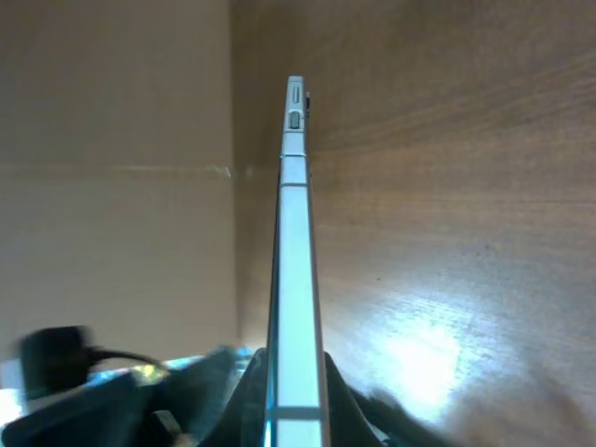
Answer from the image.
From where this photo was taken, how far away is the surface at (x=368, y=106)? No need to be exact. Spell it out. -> nineteen inches
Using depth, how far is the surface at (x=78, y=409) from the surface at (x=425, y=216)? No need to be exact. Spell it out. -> thirteen inches
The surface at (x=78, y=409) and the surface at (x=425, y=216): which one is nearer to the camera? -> the surface at (x=78, y=409)
